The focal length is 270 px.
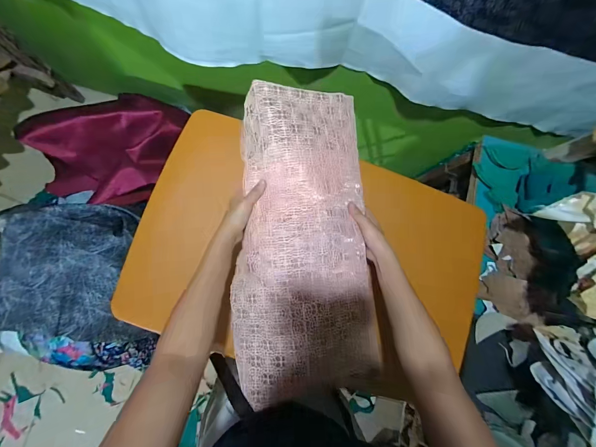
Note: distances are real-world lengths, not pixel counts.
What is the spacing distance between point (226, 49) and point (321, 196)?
0.517 metres

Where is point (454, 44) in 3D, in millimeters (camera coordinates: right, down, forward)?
(347, -398, 591)

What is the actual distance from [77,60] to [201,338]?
1364mm

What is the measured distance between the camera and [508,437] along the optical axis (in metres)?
0.673

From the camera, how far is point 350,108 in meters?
0.552

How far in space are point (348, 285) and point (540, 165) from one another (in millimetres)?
735

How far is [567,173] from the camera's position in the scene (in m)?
0.763

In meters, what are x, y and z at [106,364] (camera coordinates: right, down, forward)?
(-0.503, 0.370, 0.701)

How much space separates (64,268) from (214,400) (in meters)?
0.465

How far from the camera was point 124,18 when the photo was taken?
2.314ft

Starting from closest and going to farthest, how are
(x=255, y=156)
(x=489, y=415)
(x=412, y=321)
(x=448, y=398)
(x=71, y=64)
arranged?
(x=448, y=398) < (x=412, y=321) < (x=255, y=156) < (x=489, y=415) < (x=71, y=64)

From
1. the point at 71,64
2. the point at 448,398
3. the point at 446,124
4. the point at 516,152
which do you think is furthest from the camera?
the point at 71,64

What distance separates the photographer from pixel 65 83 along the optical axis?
3.827ft

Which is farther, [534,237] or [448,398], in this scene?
[534,237]

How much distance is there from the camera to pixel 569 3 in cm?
44.5

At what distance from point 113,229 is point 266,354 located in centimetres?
54.5

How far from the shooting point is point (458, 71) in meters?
0.642

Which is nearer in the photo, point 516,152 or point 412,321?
point 412,321

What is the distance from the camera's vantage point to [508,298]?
2.366 ft

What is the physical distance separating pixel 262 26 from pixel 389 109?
1.760 ft

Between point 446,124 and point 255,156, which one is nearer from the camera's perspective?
point 255,156

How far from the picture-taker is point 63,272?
0.628 m

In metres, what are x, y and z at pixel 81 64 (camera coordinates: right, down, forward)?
(-0.917, -0.675, 1.128)
